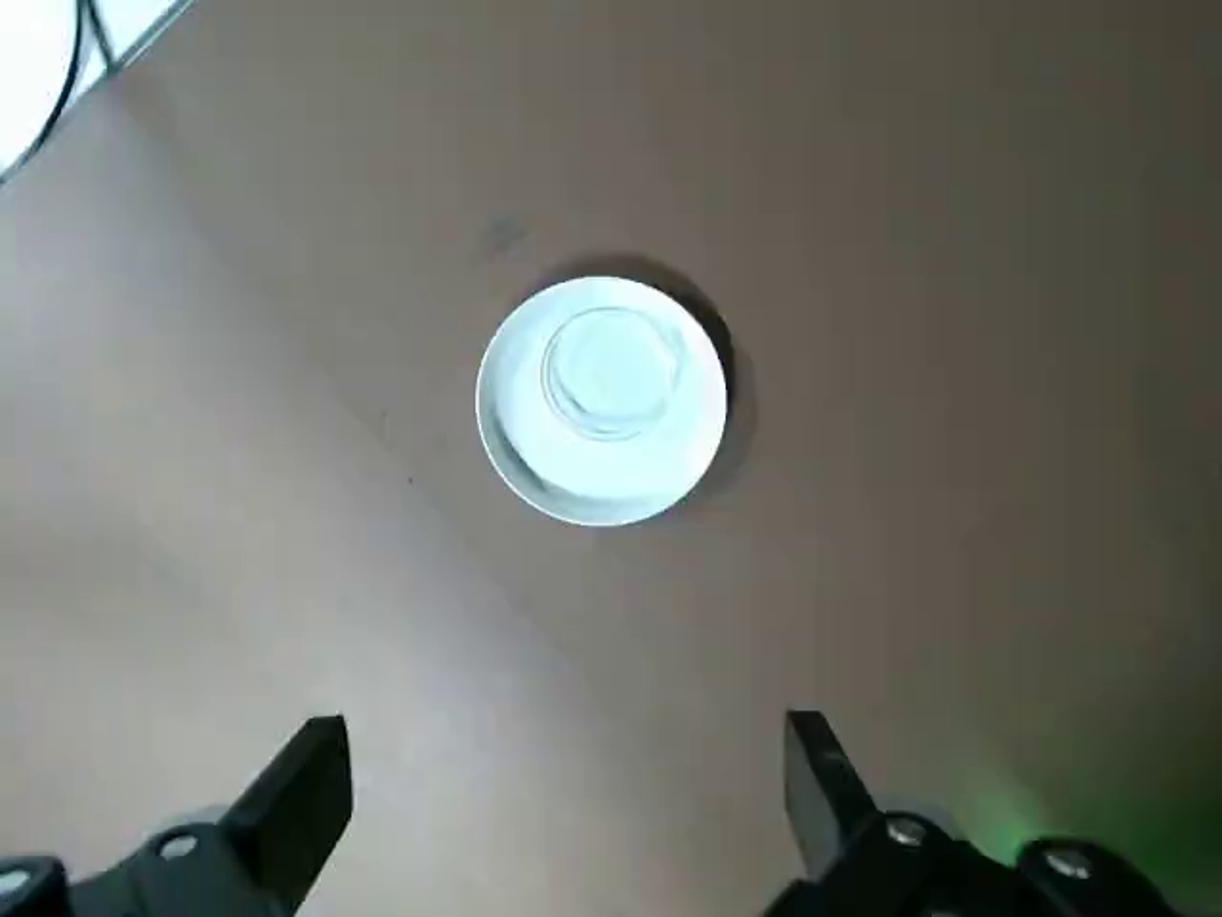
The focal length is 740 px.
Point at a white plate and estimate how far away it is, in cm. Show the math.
Pixel: (600, 386)
Endpoints: (478, 401), (726, 401)
Span in the image = 726 − 478 = 248 px
Actual span ≈ 18.5 cm
Distance from the camera = focal length × actual span ÷ span in the image = 740 × 18.5 ÷ 248 = 55.2 cm
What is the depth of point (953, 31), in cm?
50.1
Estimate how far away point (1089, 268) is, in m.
0.527
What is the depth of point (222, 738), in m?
0.625
